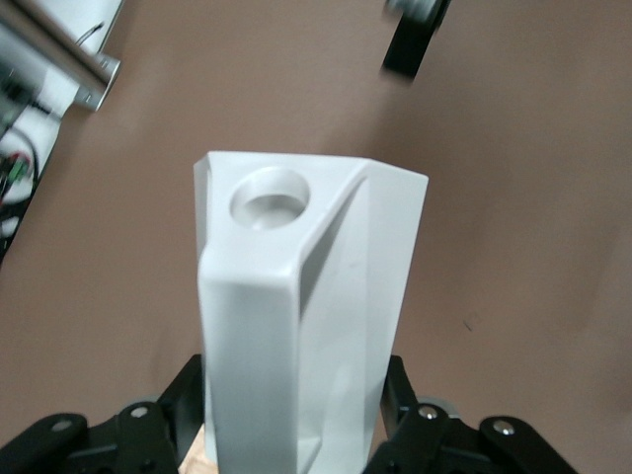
> Please verify whether the lens is less than 0.3 metres from the surface at (183, 201).
No
> At what distance from the camera does the surface at (122, 168) appear? [m] Number only.
0.575
> The surface at (497, 148) — depth? [m] Number only.
0.592
> the depth at the surface at (508, 132)? [m] Number only.
0.594
